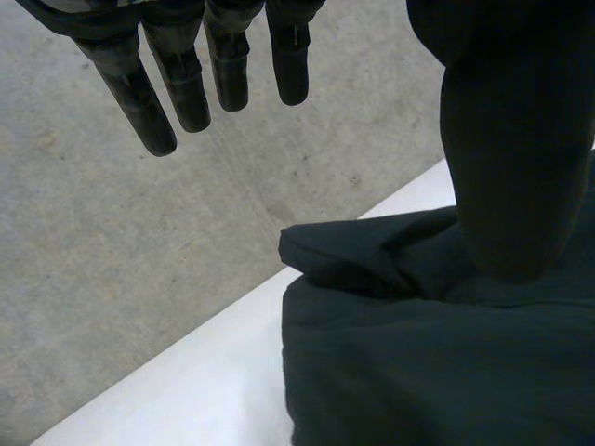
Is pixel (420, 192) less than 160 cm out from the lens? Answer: yes
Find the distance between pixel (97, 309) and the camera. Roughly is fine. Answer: about 63 cm
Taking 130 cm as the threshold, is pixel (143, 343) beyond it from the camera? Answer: no
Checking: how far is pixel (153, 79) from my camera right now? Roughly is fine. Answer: about 64 cm
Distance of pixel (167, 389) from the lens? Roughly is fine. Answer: about 53 cm
